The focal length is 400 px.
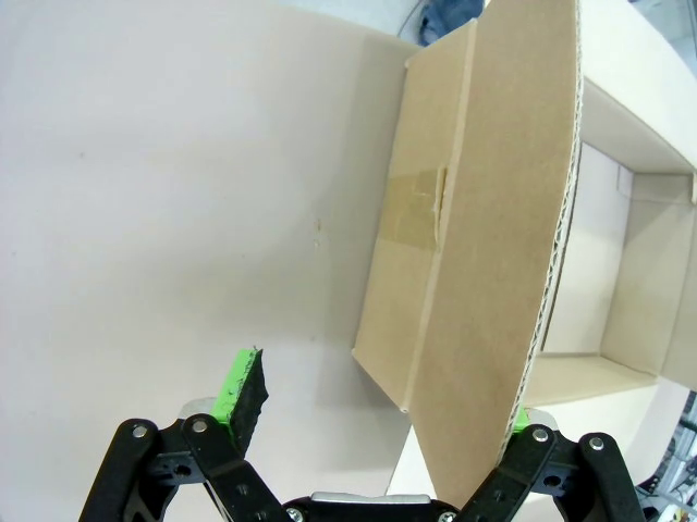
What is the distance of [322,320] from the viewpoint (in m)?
0.313

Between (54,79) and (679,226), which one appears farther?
(679,226)

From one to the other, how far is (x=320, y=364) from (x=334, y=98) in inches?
8.38

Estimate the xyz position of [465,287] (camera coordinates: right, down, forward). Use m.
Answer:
(0.046, 0.009, 0.153)

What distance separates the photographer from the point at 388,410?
0.347 m

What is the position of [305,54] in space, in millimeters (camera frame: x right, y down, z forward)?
(-34, -162, 273)

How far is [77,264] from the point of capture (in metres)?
0.246

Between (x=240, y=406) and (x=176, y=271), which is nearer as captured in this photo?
(x=240, y=406)

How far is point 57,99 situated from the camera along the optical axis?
0.220 m

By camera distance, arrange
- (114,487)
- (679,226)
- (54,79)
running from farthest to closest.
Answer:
(679,226)
(54,79)
(114,487)

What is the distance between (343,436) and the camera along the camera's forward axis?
337 mm

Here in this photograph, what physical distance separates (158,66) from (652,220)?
0.525 metres

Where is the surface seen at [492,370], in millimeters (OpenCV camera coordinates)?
(45, 33, 116)

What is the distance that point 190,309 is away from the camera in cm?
27.9

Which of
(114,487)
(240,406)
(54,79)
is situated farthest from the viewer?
(54,79)

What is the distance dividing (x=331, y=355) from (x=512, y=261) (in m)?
0.228

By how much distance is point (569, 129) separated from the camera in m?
0.092

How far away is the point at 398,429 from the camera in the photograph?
1.161 ft

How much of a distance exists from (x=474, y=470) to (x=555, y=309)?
335 millimetres

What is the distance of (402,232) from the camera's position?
10.29 inches

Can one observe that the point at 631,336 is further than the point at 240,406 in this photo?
Yes

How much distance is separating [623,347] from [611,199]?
17.8 centimetres

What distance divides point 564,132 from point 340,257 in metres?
0.226
